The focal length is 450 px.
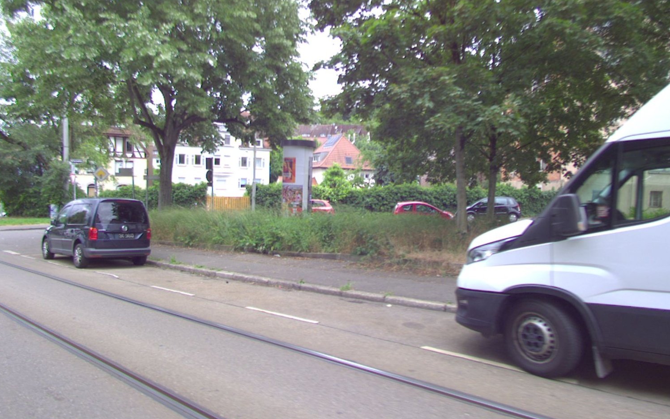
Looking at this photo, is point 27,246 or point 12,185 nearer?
point 27,246

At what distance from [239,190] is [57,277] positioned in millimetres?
55925

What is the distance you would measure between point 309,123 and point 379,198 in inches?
461

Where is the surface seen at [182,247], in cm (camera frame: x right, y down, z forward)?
(-523, 128, 1521)

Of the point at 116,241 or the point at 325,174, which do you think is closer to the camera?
the point at 116,241

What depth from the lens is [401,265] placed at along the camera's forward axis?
9680 millimetres

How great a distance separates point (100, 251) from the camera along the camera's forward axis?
11.0 m

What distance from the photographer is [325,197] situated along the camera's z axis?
1277 inches

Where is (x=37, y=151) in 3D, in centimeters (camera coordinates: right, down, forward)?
(-2313, -434, 3386)

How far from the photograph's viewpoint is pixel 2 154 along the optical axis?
105 feet

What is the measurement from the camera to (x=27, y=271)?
34.1 ft

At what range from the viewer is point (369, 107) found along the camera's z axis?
31.6 feet

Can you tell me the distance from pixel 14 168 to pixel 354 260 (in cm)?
3361

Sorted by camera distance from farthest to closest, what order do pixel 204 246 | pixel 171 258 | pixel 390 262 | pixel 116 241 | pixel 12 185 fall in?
pixel 12 185 > pixel 204 246 > pixel 171 258 > pixel 116 241 > pixel 390 262

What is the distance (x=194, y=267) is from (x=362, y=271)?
439 centimetres

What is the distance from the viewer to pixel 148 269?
11.8 metres

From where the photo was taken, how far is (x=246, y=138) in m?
23.9

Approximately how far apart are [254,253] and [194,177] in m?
52.5

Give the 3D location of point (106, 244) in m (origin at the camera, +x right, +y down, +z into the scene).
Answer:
(-5.78, 0.87, 11.12)

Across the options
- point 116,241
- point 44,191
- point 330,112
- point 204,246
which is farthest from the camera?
point 44,191

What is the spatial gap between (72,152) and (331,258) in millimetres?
39692

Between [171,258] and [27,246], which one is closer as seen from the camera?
[171,258]

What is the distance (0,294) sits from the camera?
7.58 m
